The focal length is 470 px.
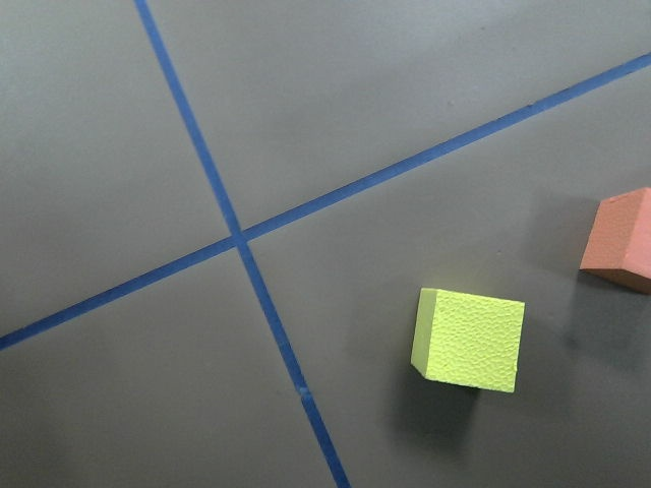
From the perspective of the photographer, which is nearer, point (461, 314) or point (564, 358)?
point (461, 314)

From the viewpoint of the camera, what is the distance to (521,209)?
0.387 m

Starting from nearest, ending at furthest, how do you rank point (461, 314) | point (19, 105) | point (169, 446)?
1. point (461, 314)
2. point (169, 446)
3. point (19, 105)

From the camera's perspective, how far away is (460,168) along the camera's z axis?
0.391 metres

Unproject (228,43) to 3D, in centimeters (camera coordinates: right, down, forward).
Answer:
(-8.3, -17.4, 40.4)

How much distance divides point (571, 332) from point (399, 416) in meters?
0.153

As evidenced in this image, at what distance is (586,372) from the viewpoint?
14.76 inches

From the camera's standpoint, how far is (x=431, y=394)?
0.376 meters

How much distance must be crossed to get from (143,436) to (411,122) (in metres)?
0.335

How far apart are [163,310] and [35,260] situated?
116mm

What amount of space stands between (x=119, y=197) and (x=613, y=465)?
45.1cm

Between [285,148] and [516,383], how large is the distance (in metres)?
0.266

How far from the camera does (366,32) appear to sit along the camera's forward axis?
1.321ft

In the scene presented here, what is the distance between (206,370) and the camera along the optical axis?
38.0cm

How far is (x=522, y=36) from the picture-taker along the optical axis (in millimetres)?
400

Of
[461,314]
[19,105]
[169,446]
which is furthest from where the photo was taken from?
[19,105]

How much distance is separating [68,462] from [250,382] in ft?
0.519

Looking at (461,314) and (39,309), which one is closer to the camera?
(461,314)

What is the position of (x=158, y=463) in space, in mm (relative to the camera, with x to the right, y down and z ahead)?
(-133, 172, 374)

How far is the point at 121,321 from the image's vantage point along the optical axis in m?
0.385

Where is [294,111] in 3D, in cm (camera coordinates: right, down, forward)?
(-2.6, -11.4, 39.8)

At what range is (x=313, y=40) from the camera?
1.321 ft
